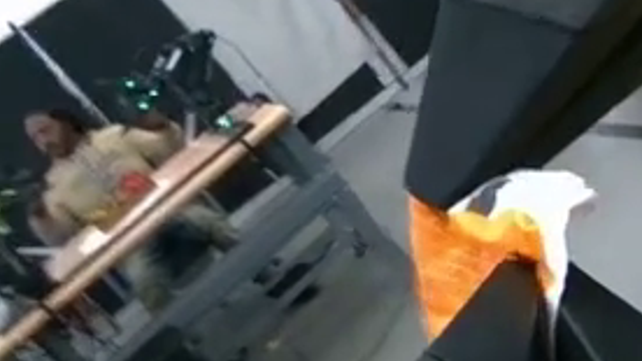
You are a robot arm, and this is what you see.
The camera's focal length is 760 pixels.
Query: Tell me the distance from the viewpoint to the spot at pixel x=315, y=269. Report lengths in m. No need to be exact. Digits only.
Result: 3.21
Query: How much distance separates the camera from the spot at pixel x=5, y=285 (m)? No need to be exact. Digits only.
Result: 2.68
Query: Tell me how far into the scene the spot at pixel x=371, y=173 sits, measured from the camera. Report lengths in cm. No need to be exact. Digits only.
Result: 423
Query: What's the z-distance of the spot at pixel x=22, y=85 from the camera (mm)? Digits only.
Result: 3877
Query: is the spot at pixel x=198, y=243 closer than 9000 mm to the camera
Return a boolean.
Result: true
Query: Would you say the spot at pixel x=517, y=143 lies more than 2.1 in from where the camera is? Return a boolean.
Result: true
